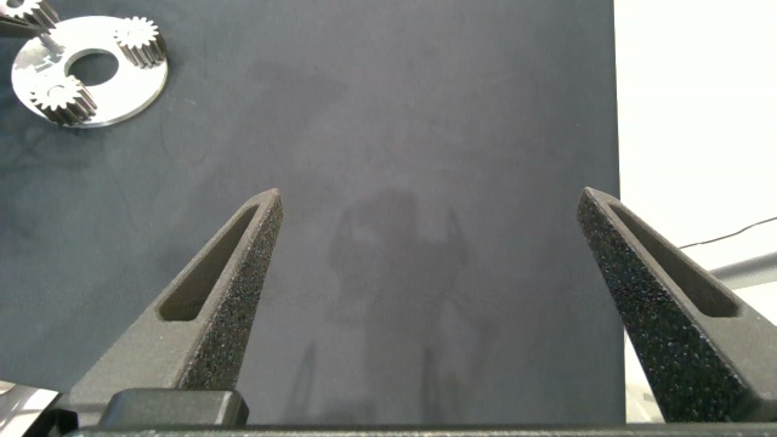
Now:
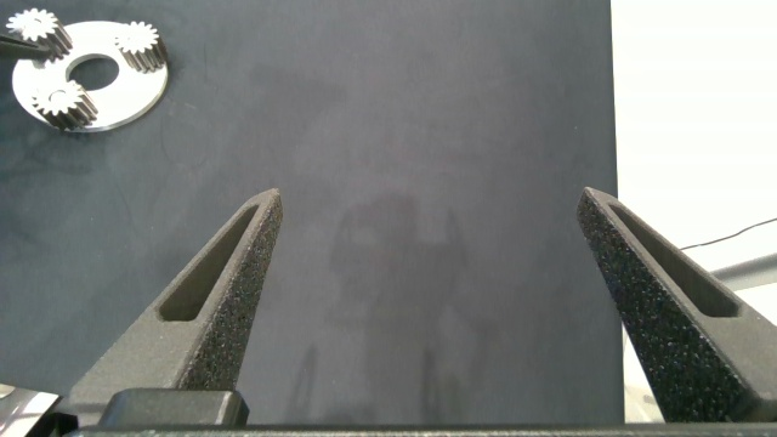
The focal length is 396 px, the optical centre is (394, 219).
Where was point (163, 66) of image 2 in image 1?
[162, 61]
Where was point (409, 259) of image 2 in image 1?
[410, 256]
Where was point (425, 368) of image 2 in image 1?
[425, 366]
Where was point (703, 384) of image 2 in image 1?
on the gripper
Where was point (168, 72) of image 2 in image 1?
[167, 67]
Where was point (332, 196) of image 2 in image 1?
[332, 192]
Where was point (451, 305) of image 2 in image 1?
[451, 302]
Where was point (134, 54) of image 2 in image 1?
[131, 49]
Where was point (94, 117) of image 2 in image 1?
[93, 112]
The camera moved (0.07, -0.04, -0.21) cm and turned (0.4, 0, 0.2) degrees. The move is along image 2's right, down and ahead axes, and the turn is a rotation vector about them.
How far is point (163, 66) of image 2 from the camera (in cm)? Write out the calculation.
In image 1: (162, 61)
Lens distortion: small
Without the rotation = (162, 61) rotated by (-0.4, 0, -0.2) degrees = (162, 65)
Disparity in x = 162 - 163 = -1 px, too small to triangulate
Depth ≈ 41.5 cm
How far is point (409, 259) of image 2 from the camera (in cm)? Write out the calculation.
In image 1: (410, 256)
Lens distortion: small
Without the rotation = (410, 256) rotated by (-0.4, 0, -0.2) degrees = (410, 259)
Disparity in x = 410 - 409 = 1 px, too small to triangulate
Depth ≈ 37.6 cm
